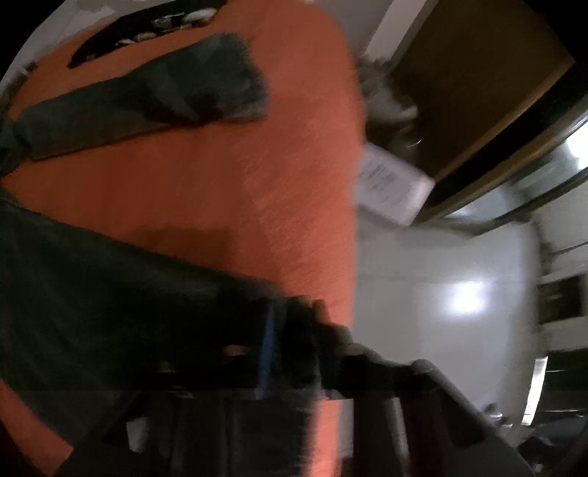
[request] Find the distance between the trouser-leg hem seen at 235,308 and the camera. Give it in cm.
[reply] I'd estimate 12.4 centimetres.
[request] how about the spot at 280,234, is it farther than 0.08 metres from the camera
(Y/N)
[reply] Y.
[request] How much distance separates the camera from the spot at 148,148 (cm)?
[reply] About 14.1 centimetres from the camera.
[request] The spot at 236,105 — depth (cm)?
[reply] Depth: 14.7 centimetres.
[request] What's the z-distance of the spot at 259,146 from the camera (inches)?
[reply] Depth: 6.1 inches.
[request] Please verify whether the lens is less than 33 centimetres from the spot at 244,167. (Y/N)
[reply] Y.
